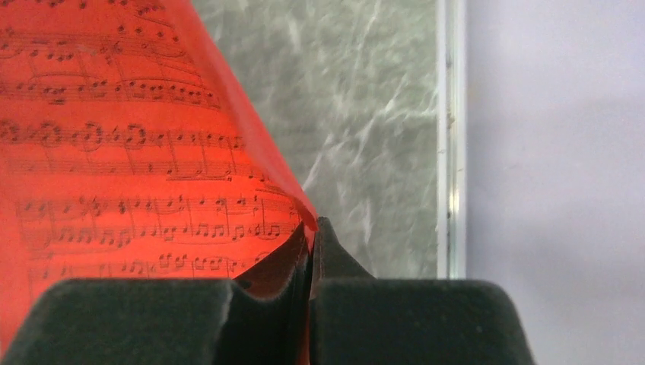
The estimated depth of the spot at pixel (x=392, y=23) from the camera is 23.9 centimetres.
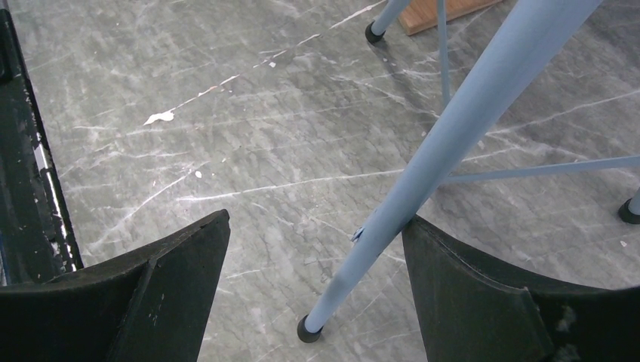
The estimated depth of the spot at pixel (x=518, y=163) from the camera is 30.4 centimetres.
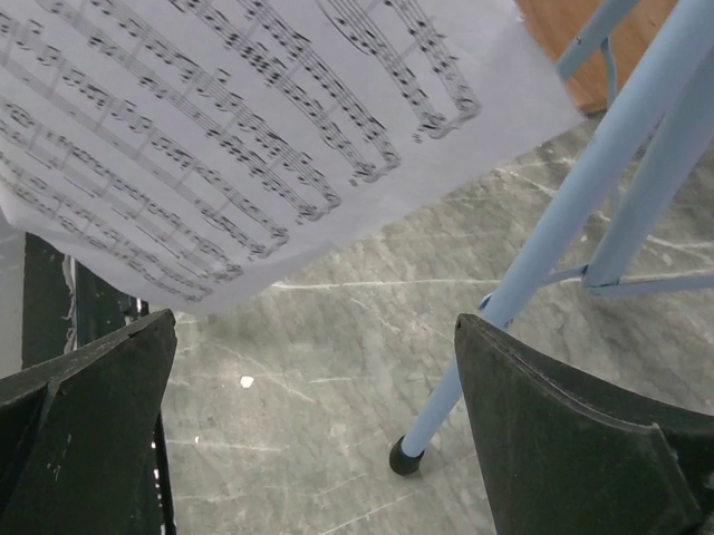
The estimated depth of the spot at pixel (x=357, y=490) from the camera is 31.7 centimetres.
